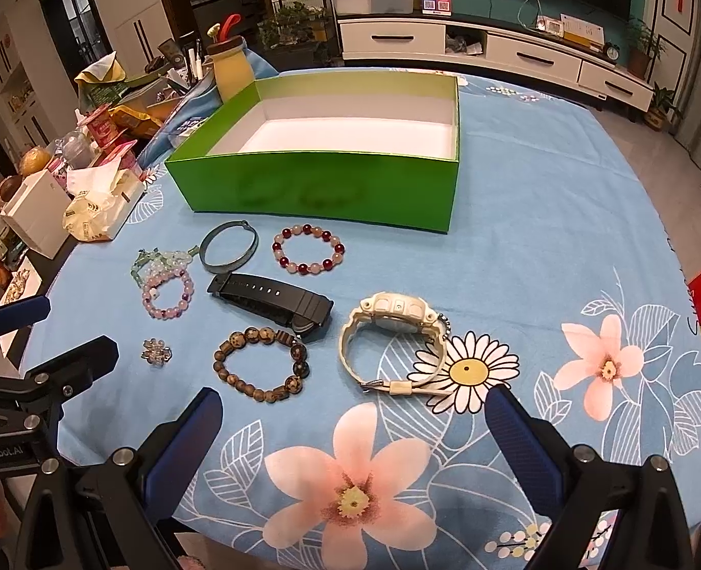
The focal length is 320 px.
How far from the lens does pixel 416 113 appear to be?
0.358m

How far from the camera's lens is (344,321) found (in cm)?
22.5

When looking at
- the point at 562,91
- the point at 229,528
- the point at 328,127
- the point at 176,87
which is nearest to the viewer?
the point at 229,528

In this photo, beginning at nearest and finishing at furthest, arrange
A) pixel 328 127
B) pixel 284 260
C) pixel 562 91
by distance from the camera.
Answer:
pixel 284 260, pixel 328 127, pixel 562 91

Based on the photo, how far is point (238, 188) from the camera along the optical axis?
273 mm

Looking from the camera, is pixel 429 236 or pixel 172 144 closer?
pixel 429 236

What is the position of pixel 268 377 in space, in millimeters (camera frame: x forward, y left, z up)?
(207, 57, -64)

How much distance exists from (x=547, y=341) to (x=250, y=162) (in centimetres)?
27.3

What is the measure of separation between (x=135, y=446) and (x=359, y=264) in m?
0.239

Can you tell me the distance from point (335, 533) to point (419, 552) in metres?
0.052

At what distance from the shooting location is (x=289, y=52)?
1.450 m

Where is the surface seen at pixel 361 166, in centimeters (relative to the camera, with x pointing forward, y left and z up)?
(22.3, -0.8, 8.8)

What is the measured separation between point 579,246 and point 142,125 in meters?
0.673

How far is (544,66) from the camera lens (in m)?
1.237

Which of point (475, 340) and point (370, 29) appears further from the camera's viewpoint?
point (370, 29)

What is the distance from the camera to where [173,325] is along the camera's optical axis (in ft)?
0.786

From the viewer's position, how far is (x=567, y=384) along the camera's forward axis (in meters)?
0.175

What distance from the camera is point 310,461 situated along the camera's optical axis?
0.564 ft

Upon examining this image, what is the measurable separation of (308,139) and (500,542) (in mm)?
441

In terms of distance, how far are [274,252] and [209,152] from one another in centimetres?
17.4

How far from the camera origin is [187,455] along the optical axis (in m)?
0.078

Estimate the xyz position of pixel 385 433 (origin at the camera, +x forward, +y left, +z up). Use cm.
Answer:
(17.7, -2.1, -9.1)

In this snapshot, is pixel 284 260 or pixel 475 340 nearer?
pixel 475 340
